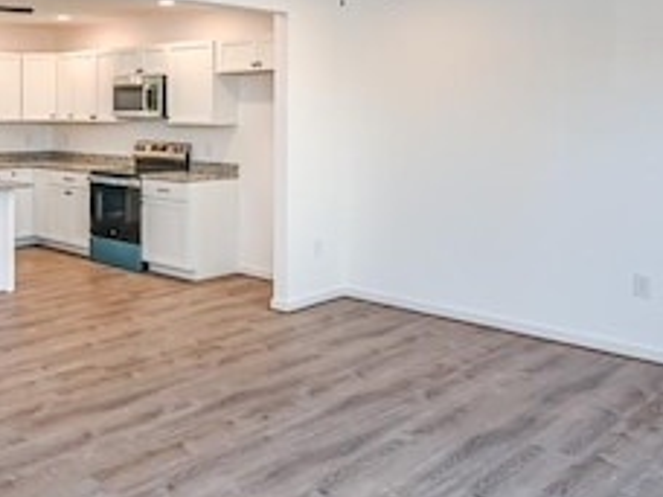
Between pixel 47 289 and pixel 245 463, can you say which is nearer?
pixel 245 463

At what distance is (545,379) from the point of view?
5244mm

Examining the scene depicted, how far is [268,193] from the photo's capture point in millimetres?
7717

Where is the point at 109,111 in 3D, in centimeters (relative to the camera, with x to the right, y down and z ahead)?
(-223, -137, 834)

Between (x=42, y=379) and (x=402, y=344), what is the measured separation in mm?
2360

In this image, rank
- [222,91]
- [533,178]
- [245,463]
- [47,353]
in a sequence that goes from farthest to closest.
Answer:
[222,91] > [533,178] > [47,353] > [245,463]

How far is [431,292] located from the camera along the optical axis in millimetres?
6725

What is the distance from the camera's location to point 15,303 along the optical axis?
6410mm

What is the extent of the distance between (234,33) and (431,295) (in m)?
2.88

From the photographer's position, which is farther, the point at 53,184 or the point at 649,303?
the point at 53,184

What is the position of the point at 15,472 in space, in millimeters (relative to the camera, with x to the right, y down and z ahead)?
(-1322, 939, 3477)

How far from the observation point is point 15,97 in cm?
873

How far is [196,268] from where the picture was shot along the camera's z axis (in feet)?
24.7

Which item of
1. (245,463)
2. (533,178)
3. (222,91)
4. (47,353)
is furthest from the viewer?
(222,91)

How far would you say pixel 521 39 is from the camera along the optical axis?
6.07 m

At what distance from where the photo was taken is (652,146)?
5.64 metres

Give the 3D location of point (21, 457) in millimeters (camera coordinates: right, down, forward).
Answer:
(-1352, 914, 3623)

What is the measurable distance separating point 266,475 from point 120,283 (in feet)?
13.3

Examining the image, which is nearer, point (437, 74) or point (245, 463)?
point (245, 463)

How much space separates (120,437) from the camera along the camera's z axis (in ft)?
12.9

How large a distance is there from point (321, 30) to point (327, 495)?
167 inches

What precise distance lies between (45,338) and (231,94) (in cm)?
316

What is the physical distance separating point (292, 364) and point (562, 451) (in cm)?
168
